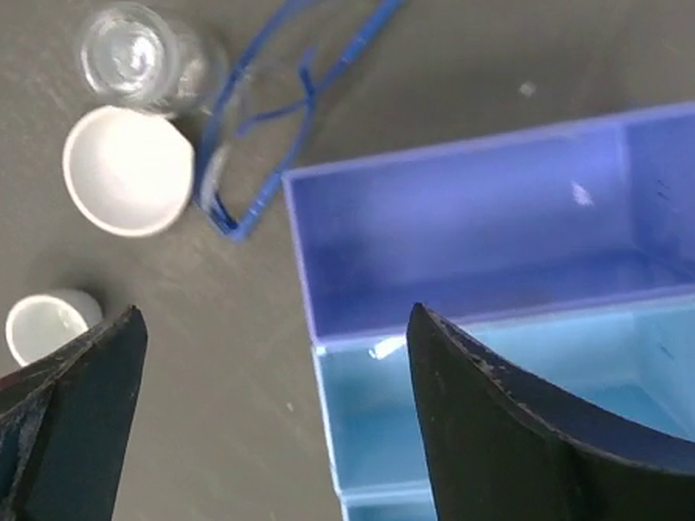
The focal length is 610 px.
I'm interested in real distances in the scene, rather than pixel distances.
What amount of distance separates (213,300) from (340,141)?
0.11m

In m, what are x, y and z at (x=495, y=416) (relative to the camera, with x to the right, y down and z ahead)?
(0.022, 0.023, 0.093)

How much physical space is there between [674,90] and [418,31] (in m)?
0.13

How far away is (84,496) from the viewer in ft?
0.33

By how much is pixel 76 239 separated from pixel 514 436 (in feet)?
0.96

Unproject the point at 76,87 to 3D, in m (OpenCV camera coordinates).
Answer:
(-0.140, -0.090, 0.301)

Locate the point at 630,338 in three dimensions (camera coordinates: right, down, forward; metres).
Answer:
(0.148, 0.041, 0.335)

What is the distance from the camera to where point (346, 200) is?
12.41 inches

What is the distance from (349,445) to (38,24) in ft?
0.87

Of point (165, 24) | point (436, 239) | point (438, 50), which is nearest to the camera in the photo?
point (165, 24)

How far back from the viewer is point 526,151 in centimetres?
31.0

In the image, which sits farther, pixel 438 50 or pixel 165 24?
pixel 438 50

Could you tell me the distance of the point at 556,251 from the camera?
0.32 metres

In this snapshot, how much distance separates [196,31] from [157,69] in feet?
0.27

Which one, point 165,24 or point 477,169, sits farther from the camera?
point 477,169

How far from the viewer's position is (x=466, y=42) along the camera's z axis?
29.8 centimetres

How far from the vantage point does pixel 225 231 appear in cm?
31.7

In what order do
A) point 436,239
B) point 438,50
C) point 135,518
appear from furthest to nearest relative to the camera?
point 135,518 → point 436,239 → point 438,50

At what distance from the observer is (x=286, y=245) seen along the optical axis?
323 millimetres

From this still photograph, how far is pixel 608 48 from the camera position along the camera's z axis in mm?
300

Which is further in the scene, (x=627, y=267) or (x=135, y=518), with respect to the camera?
(x=135, y=518)

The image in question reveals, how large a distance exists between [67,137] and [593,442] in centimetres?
30.4

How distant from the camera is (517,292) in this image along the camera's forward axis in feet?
0.98
